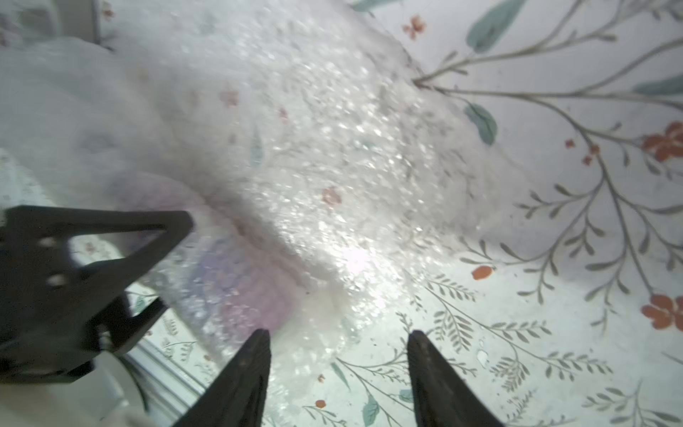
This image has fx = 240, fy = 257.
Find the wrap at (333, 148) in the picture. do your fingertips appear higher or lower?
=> Lower
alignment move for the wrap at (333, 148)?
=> Left 0.005 m, up 0.051 m
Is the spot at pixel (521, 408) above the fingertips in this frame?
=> No
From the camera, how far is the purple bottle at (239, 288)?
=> 0.151 m
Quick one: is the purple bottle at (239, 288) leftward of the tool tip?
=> Yes
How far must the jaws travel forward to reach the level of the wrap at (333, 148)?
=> 0.095 m
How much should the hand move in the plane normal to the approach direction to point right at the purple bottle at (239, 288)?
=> Left 0.064 m, down 0.021 m
